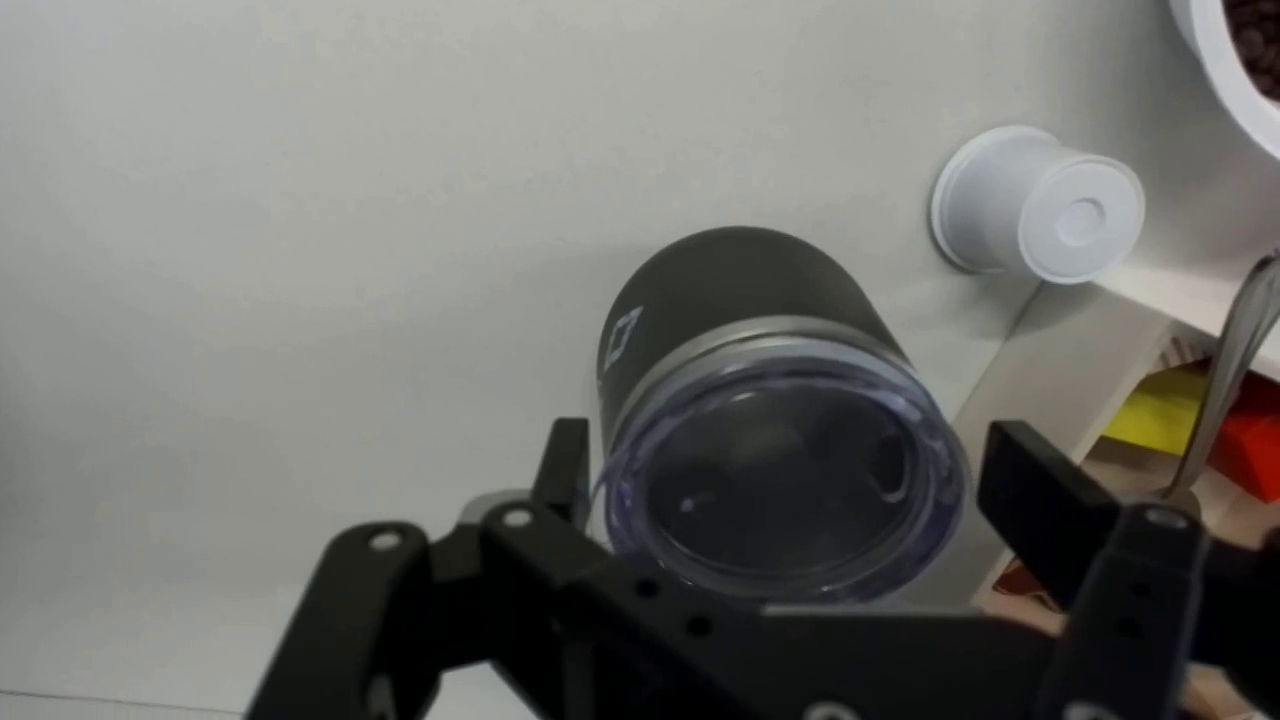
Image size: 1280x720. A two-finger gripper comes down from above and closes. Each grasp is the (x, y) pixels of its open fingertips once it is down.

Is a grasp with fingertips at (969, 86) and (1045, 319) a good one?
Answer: No

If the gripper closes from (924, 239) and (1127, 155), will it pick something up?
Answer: Yes

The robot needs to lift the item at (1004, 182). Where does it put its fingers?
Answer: [[926, 261], [1122, 134]]

